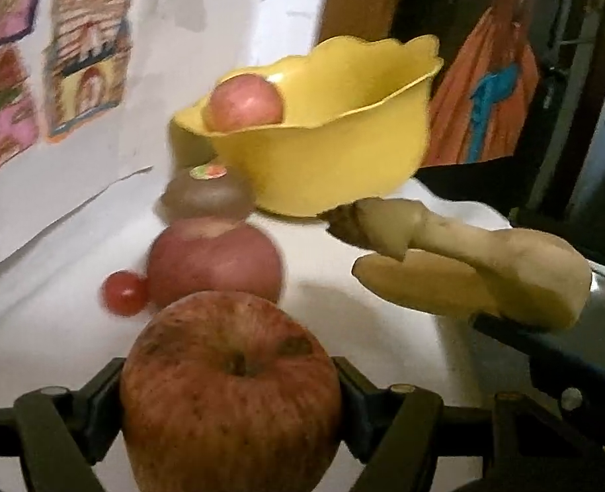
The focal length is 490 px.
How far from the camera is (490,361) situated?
0.290 meters

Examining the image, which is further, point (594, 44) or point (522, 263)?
point (594, 44)

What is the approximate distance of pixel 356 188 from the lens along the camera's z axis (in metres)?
0.351

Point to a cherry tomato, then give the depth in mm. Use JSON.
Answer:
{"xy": [125, 293], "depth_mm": 243}

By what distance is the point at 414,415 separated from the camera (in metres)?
0.090

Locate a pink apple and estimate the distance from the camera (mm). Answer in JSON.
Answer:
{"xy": [244, 104], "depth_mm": 368}

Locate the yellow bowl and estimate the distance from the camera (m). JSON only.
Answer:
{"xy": [343, 167], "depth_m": 0.333}

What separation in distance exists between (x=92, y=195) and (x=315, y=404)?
0.238m

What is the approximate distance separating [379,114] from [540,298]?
20.7 centimetres

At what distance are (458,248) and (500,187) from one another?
1.334 meters

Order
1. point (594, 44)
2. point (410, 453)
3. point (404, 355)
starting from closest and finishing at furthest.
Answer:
1. point (410, 453)
2. point (404, 355)
3. point (594, 44)

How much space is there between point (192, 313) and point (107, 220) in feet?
0.724

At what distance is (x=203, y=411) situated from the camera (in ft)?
0.320

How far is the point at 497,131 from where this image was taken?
112.3 centimetres

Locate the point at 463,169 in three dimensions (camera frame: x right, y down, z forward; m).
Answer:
(0.369, -0.172, 1.069)

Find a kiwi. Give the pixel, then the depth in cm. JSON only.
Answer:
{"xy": [204, 194], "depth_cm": 31.9}

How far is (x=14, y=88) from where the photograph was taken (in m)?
0.188

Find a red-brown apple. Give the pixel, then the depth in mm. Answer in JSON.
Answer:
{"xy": [231, 412], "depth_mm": 98}

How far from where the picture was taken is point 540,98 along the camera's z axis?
1.277 meters

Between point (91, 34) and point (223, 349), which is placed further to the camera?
point (91, 34)

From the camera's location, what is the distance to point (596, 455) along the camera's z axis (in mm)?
69

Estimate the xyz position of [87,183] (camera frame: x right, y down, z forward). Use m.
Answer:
(-0.132, -0.039, 0.281)
